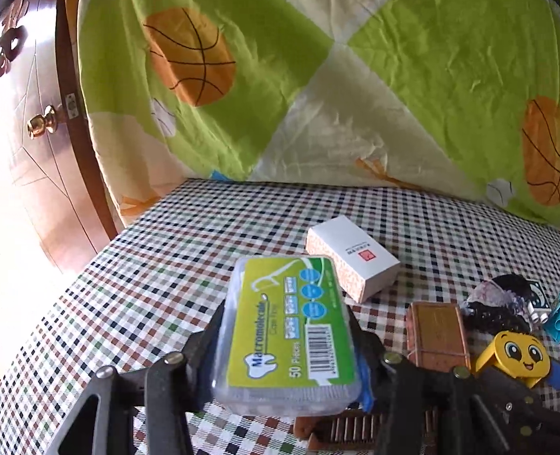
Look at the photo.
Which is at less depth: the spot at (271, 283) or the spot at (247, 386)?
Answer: the spot at (247, 386)
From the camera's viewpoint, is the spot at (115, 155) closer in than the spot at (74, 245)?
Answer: Yes.
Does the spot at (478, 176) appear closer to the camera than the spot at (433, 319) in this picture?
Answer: No.
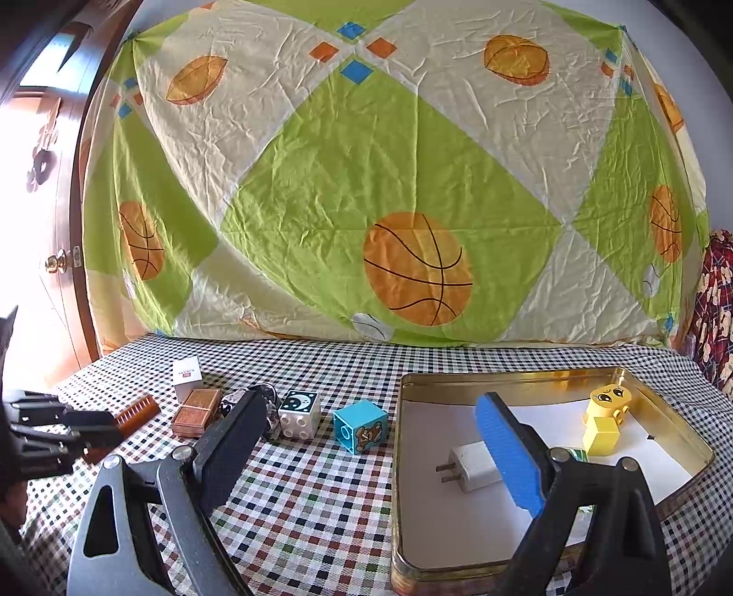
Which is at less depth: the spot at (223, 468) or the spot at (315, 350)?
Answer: the spot at (223, 468)
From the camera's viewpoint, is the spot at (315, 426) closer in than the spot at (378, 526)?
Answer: No.
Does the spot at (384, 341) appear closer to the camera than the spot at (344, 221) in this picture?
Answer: No.
